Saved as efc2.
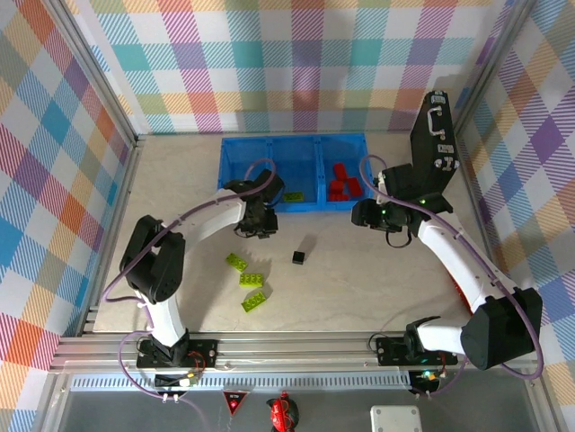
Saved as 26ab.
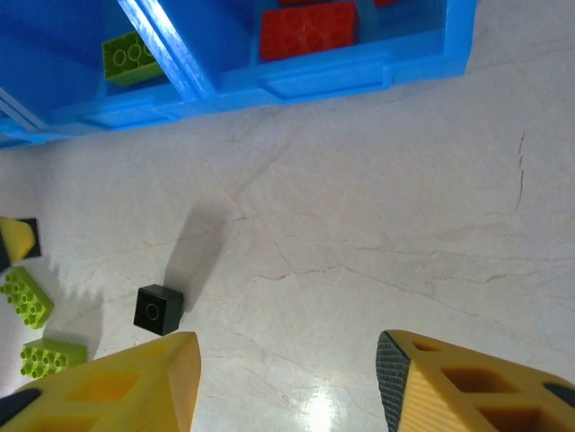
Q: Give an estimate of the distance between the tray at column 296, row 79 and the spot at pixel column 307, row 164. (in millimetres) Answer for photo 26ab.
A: 67 mm.
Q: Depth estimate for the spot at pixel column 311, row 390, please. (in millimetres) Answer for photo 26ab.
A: 258 mm.
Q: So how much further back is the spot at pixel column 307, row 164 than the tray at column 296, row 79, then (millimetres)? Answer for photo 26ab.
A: 52 mm.
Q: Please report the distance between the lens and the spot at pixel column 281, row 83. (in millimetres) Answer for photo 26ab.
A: 208 mm.
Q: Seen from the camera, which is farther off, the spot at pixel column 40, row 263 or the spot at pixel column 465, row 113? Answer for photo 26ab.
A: The spot at pixel column 40, row 263.
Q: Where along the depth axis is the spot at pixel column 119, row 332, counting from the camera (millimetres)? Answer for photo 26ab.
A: 325 mm.
